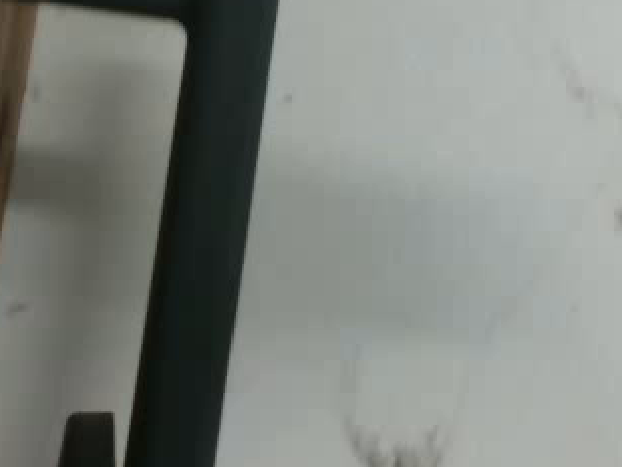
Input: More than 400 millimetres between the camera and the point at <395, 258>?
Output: No
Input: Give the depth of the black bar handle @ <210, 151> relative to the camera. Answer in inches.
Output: 7.9 inches
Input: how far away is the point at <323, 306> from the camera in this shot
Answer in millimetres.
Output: 270 millimetres
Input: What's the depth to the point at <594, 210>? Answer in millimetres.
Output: 279 millimetres
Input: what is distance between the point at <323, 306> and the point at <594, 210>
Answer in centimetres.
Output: 6.4 centimetres
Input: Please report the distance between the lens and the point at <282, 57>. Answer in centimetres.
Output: 27.9 centimetres
